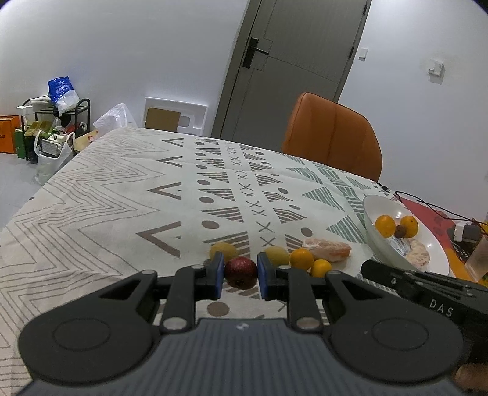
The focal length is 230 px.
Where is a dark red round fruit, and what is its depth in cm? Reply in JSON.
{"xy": [239, 270], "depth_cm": 12.6}
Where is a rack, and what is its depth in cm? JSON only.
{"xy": [80, 107], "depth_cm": 125.4}
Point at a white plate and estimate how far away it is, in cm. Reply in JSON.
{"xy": [390, 249], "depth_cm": 25.1}
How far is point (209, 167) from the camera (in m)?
0.36
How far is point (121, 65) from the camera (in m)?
1.22
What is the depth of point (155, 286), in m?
0.09
